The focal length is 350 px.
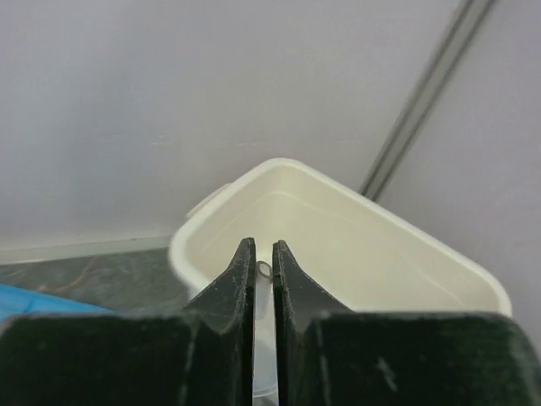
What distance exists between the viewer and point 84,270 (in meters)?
0.496

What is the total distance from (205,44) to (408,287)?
389 millimetres

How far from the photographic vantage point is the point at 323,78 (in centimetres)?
44.8

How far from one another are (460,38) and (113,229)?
0.540 meters

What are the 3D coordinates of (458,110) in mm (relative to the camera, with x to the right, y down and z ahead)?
(244, -120, 457)

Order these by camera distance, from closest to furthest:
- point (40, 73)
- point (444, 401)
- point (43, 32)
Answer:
point (444, 401), point (43, 32), point (40, 73)

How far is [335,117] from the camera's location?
1.640ft

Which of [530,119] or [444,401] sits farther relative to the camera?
[530,119]

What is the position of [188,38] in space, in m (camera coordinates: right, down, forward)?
(-0.085, -0.171, 0.366)

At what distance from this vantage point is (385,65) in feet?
1.504

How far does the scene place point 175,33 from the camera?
35.9cm

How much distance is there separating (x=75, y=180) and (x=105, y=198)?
0.160 feet

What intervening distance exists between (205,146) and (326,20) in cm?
21.2

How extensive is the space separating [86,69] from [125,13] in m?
0.071

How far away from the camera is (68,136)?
0.407 m

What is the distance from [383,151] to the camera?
1.876ft

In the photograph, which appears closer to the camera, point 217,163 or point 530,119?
point 530,119

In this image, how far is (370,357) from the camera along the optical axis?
0.031 m

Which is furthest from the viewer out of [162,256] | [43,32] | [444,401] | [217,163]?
[162,256]

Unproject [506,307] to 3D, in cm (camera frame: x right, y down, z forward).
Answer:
(25.4, 11.2, 37.5)

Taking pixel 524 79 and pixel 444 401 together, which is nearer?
pixel 444 401

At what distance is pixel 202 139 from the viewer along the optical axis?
1.523ft

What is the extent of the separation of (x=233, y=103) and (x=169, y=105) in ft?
0.252
